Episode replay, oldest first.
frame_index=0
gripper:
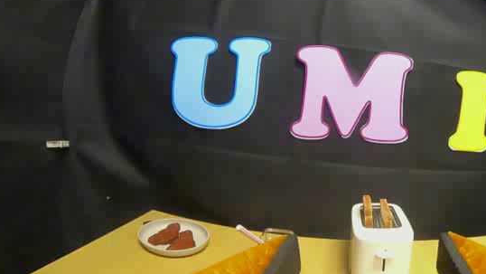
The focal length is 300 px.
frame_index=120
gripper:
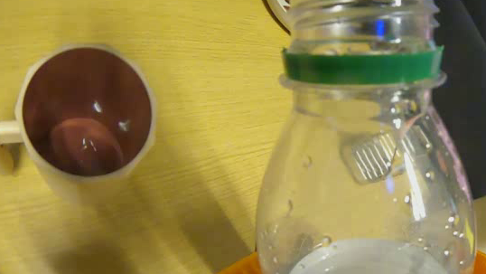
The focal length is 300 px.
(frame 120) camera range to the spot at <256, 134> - 38.9cm
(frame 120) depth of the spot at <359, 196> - 6.9cm
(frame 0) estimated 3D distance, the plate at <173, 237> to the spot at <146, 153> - 38.8cm
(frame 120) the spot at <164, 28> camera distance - 38.2cm
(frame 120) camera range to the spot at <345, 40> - 6.6cm
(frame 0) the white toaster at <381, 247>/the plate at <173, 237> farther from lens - The plate
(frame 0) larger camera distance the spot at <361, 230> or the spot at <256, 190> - The spot at <256, 190>
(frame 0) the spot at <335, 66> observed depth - 81.0cm
